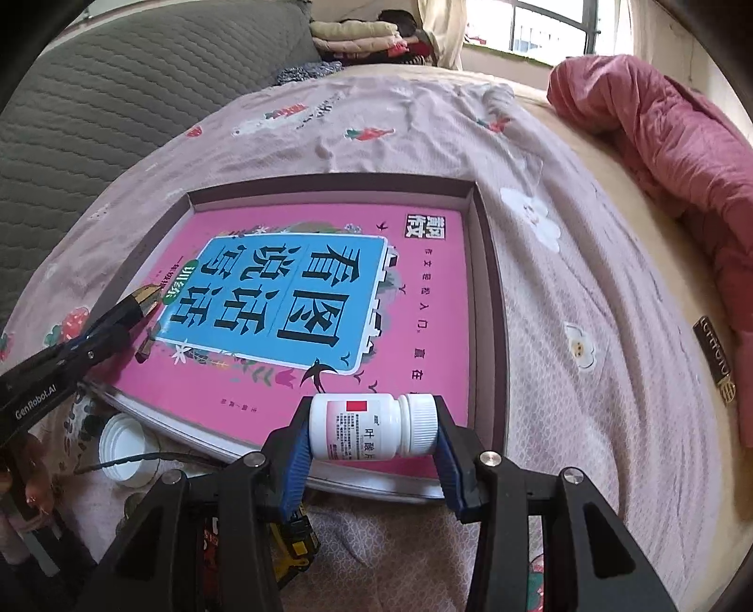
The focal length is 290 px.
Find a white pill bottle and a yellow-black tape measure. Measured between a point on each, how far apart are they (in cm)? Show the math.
White pill bottle: at (358, 426), depth ~ 9.6 cm
Yellow-black tape measure: at (301, 542), depth ~ 9.1 cm
Gap across the image ~ 5.8 cm
Depth gap = 9.6 - 9.1 = 0.5 cm
Straight-line distance = sqrt(gap across the image**2 + depth gap**2) = sqrt(5.8**2 + 0.5**2) = 5.8 cm
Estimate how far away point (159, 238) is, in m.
0.225
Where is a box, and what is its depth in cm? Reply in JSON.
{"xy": [330, 184], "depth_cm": 23.2}
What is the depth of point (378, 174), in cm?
22.0
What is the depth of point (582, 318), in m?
0.169
